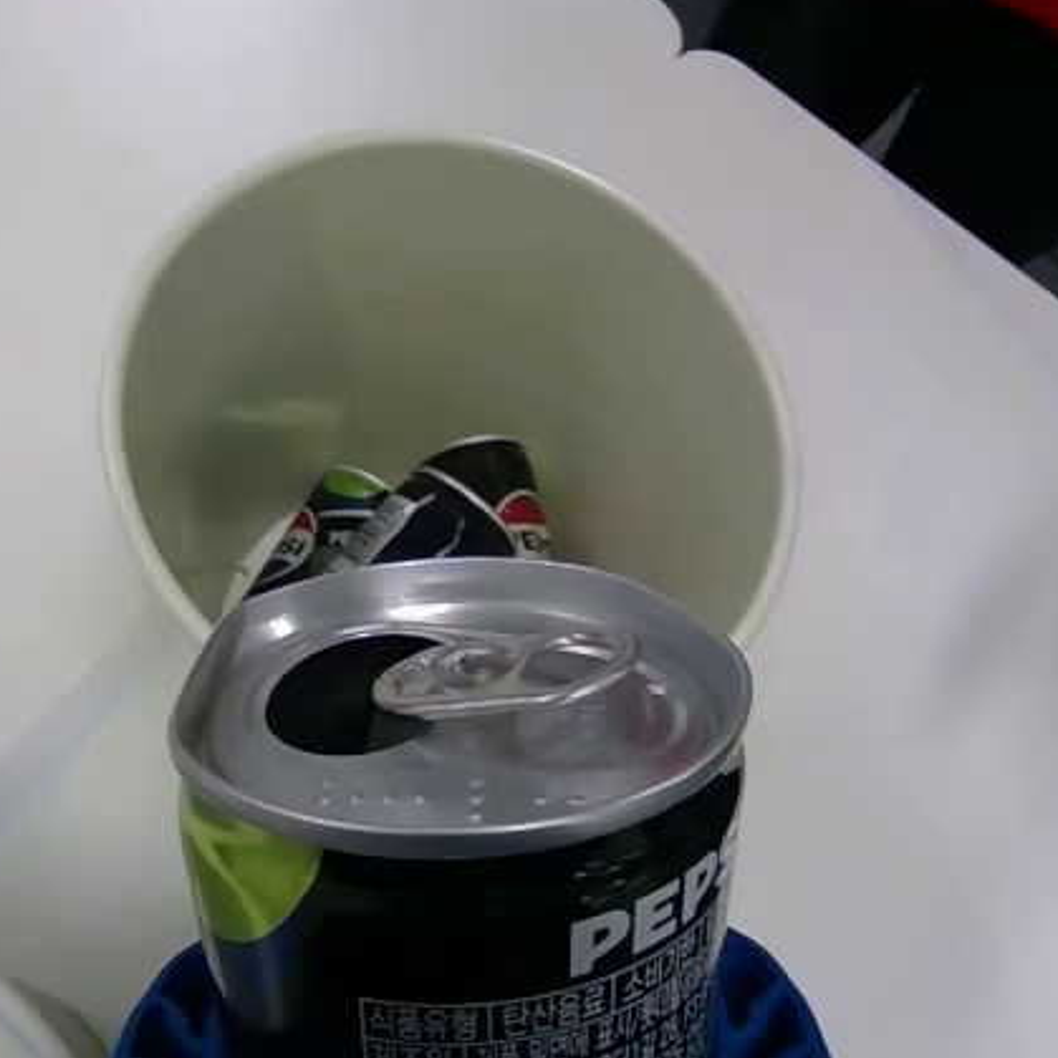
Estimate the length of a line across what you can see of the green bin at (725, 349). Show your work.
Physical size ≈ 19.6 cm
Edges: (109, 386), (773, 389)
Size in pixels = √((773 - 109)² + (389 - 386)²) = 664 px
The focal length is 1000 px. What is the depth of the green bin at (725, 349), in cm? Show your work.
Distance = focal length × physical size / size in pixels = 1000 × 19.6 / 664 = 29.5 cm
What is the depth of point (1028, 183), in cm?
80.9
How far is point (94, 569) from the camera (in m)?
0.476
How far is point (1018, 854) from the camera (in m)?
0.541
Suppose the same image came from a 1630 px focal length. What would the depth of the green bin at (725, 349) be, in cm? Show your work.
Distance = focal length × physical size / size in pixels = 1630 × 19.6 / 664 = 48.1 cm
